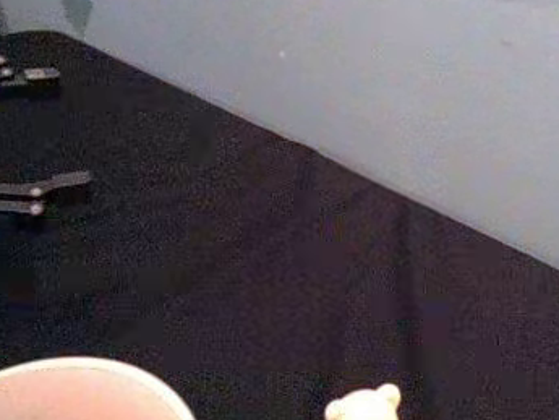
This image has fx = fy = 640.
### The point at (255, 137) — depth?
Roughly 59.2 cm from the viewpoint.

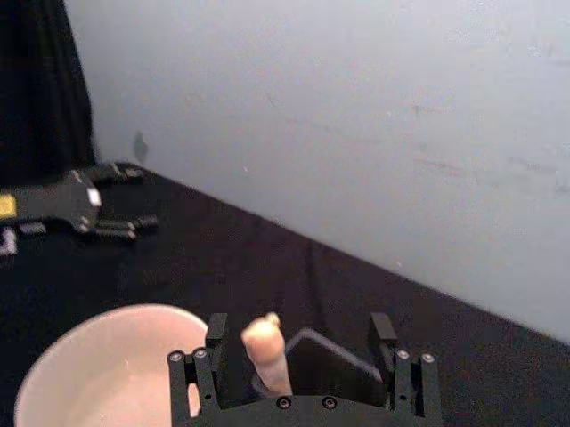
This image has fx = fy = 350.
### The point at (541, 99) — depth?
Roughly 32.8 cm from the viewpoint.

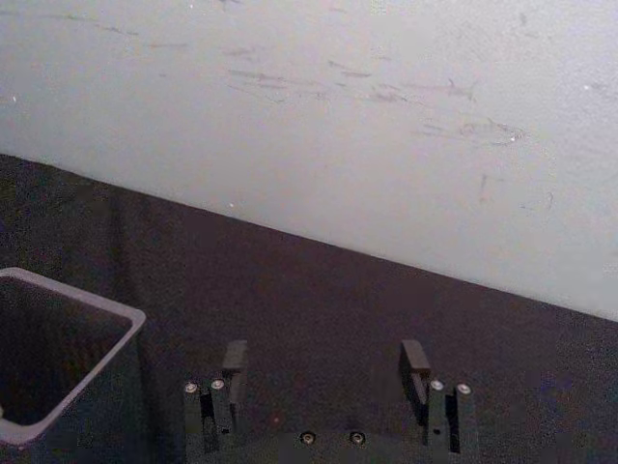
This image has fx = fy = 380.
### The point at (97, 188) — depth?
Roughly 44.9 cm from the viewpoint.

